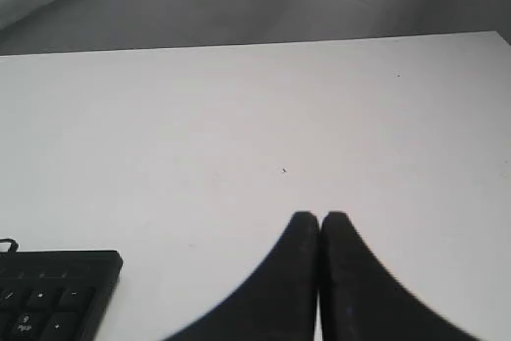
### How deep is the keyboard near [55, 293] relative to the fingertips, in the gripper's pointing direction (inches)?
5.6 inches

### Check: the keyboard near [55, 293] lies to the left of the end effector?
yes

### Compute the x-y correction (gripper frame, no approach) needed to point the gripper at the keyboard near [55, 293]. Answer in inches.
6.0 inches left and 4.5 inches down

